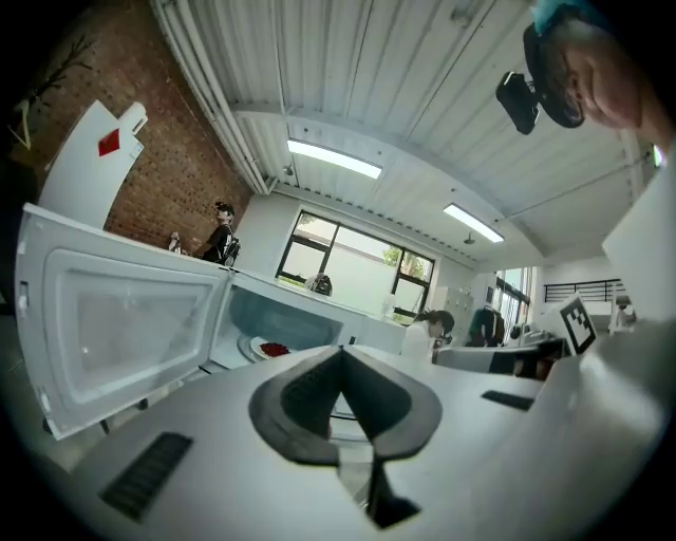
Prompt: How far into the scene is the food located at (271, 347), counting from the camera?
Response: approximately 406 millimetres

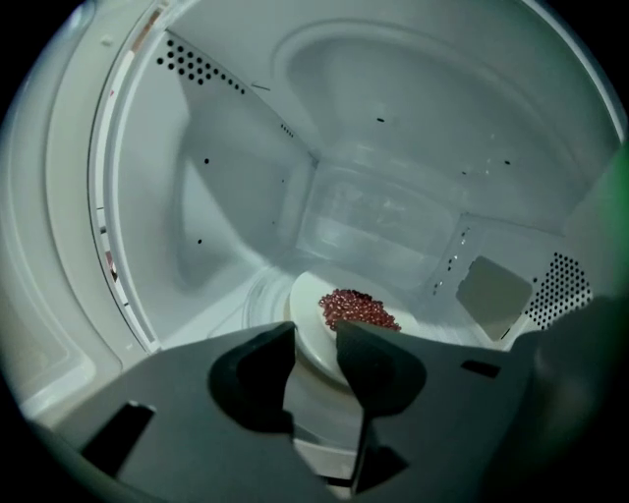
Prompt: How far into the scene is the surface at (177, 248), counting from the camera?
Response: approximately 103 millimetres

